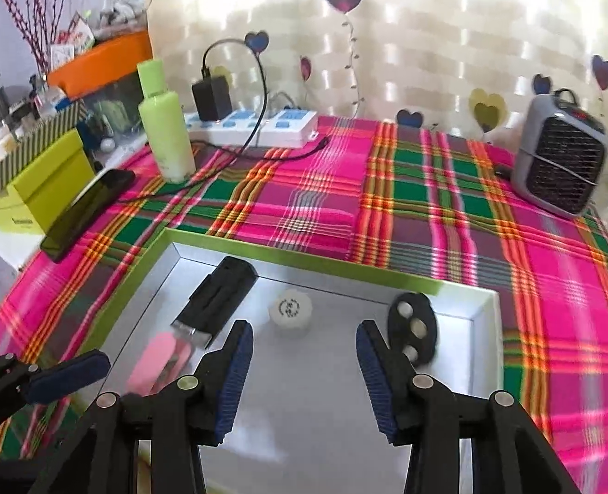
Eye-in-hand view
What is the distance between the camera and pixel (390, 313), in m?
Depth: 0.155 m.
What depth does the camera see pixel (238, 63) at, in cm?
Pixel (238, 63) sits about 43.4 cm away.
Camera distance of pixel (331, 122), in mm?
402 mm, roughly.
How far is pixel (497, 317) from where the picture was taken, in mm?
That's 133 mm.
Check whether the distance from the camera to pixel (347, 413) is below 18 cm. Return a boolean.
True
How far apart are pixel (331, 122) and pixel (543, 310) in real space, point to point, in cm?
Straight line: 37.1 cm.
